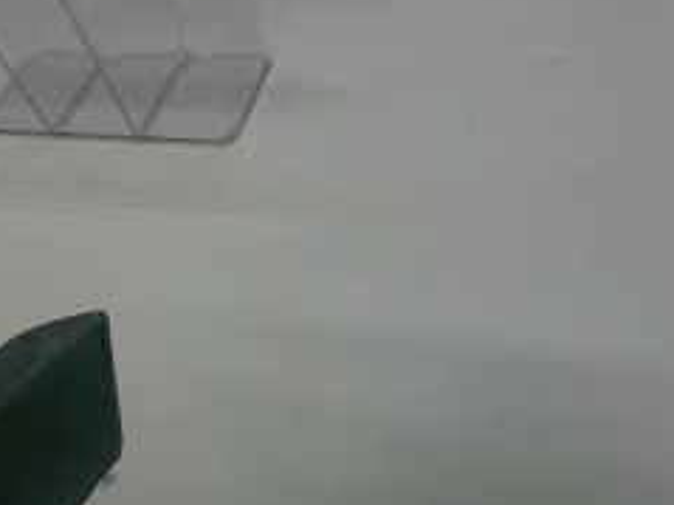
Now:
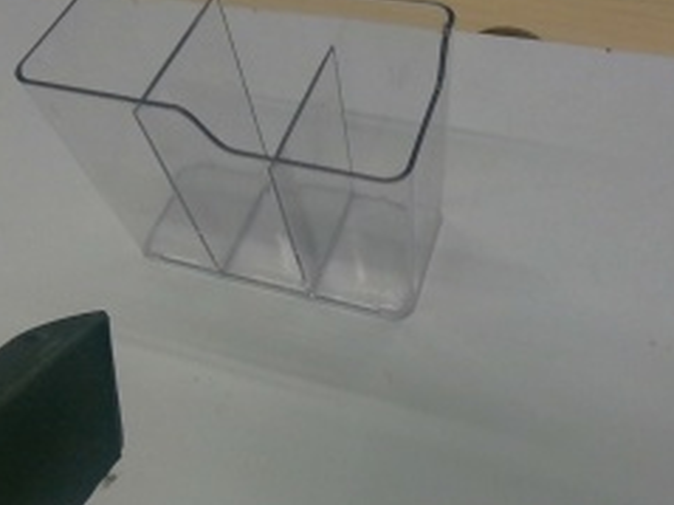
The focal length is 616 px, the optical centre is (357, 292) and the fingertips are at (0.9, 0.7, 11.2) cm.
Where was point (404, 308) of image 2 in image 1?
[231, 136]
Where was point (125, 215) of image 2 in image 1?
out of view
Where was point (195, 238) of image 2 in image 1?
[30, 111]
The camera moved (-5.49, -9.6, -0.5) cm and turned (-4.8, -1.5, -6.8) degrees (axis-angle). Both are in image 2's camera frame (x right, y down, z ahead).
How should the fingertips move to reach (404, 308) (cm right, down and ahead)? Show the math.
Same point in image 1: (231, 136)
Lens distortion: small
With the camera's turn undone = (231, 136) rotated by (4.8, 1.5, 6.8) degrees = (267, 67)
Parallax in y = 67 − 308 = -241 px
Pixels from centre = 67 − 292 = -225 px
Depth = (focal length × move down − pixels from centre × move ahead) ÷ parallax = (616 × (-9.6) − (-225) × (-0.5)) ÷ (-241) = (-5913.6 − 112.5) ÷ (-241) = -6026.1 ÷ (-241) = 25.0 cm
Right of the camera = (x − centre x) × depth ÷ focal length = (404 − 357) × 25.0 ÷ 616 = 1.9 cm
Down from the camera = (y − centre y) × depth ÷ focal length = (308 − 292) × 25.0 ÷ 616 = 0.6 cm
Offset = (right, down, depth) − fingertips = (1.9, 0.6, 25.0) − (0.9, 0.7, 11.2) = (1.0, -0.1, 13.8) cm
Between the fingers? no
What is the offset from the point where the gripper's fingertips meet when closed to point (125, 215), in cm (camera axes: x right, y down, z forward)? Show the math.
Same point in image 1: out of view, so can't triangulate
Depth by eye ≈ 25.1 cm
Right of the camera = (x − centre x) × depth ÷ focal length = (125 − 357) × 25.1 ÷ 616 = -9.5 cm
Down from the camera = (y − centre y) × depth ÷ focal length = (215 − 292) × 25.1 ÷ 616 = -3.1 cm
Offset = (right, down, depth) − fingertips = (-9.5, -3.1, 25.1) − (0.9, 0.7, 11.2) = (-10.4, -3.8, 13.9) cm
Between the fingers? no
